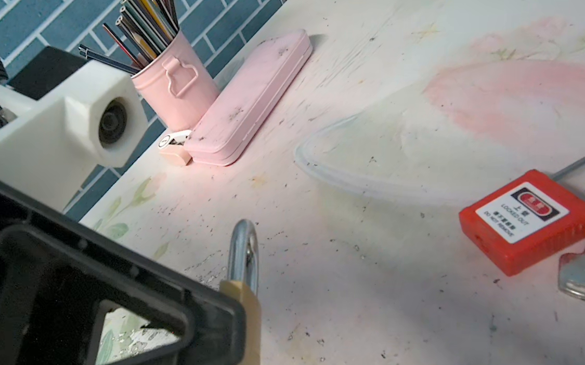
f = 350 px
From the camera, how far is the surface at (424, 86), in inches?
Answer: 13.9 inches.
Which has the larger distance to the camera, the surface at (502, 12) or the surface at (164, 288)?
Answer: The surface at (502, 12).
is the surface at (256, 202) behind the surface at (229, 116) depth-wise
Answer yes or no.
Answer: No.
